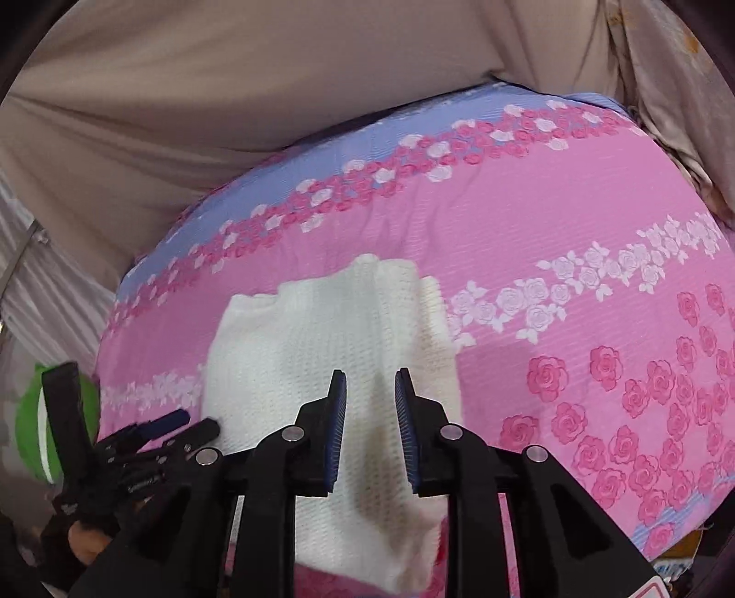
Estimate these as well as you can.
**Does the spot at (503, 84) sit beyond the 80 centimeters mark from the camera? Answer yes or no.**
No

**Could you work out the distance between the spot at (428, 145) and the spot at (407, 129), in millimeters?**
70

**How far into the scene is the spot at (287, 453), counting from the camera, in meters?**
0.072

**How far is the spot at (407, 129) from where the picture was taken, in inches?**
16.3

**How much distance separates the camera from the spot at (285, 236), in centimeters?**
40.3

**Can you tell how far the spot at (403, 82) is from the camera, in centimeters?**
41.3

